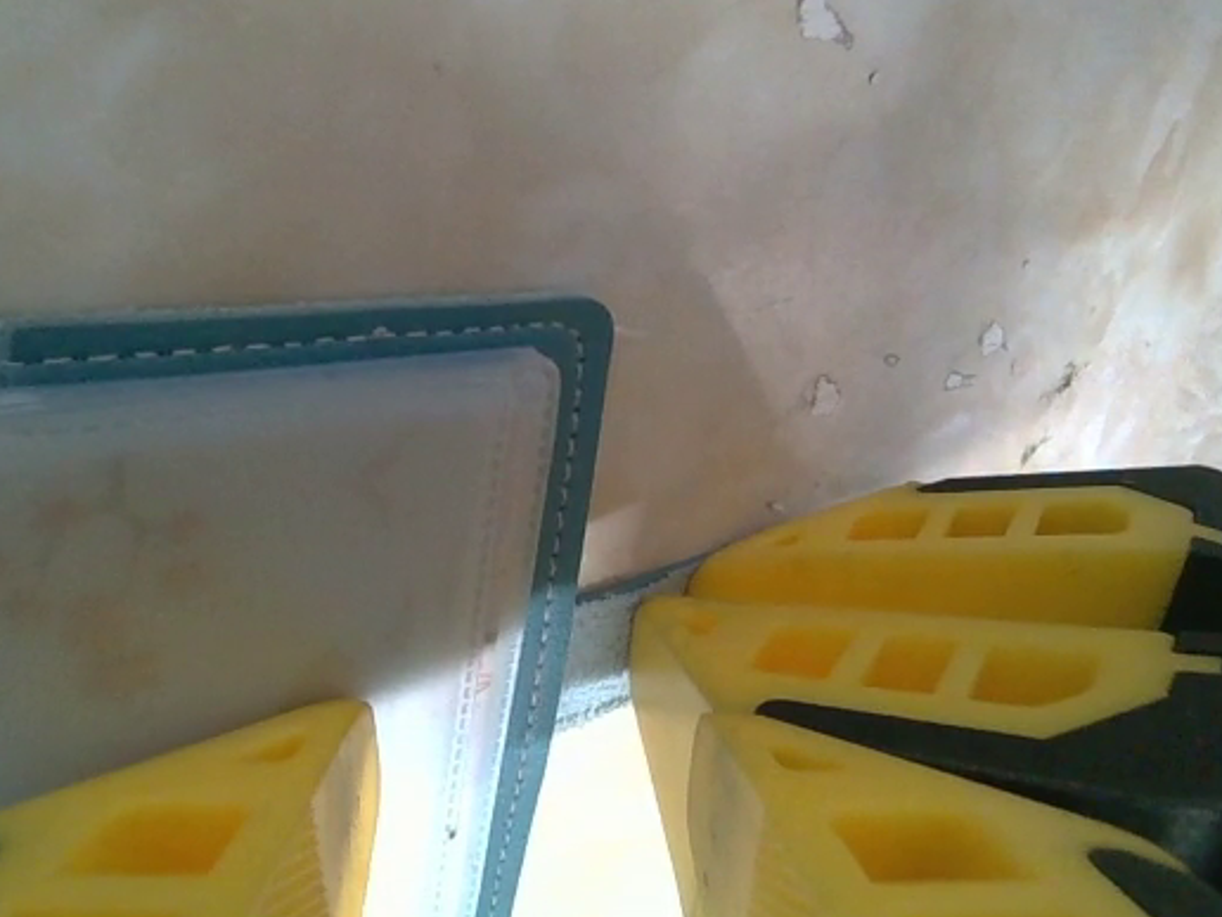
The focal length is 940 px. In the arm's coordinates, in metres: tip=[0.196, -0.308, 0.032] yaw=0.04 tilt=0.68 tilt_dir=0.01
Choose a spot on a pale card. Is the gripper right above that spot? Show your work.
Pale card: pixel (148, 572)
Spot straight below the gripper: (441, 656)
Gap right in the image: about -0.029 m
Gap up in the image: about 0.024 m
Image right, in the arm's axes = (cos(yaw), sin(yaw)) = (cos(0.04), sin(0.04)) = (0.999, 0.040)
Image up, in the arm's axes = (-sin(yaw), cos(yaw)) = (-0.040, 0.999)
Move = gap right * image right + gap up * image up = -0.029 * (0.999, 0.040) + 0.024 * (-0.040, 0.999) = (-0.030, 0.023) m
New position = tip + move = (0.196, -0.308) + (-0.030, 0.023) = (0.166, -0.285) m
Length of the move = sqrt((-0.030)^2 + 0.023^2) = 0.038 m
Lined up (within 0.02 m)? 0.038 >= 0.02, so no
